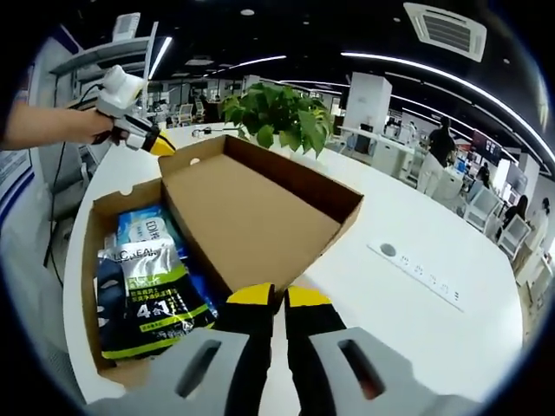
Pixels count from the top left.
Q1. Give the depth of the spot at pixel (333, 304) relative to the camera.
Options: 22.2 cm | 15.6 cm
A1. 22.2 cm

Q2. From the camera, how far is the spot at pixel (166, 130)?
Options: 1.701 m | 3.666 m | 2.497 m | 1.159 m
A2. 1.159 m

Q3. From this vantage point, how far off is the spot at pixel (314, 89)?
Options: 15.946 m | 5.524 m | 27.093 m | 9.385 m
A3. 5.524 m

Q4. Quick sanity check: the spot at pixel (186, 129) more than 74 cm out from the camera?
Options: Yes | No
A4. Yes

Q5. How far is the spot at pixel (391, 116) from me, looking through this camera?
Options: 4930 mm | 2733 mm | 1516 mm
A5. 4930 mm

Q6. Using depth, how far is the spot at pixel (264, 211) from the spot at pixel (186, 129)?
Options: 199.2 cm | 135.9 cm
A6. 135.9 cm

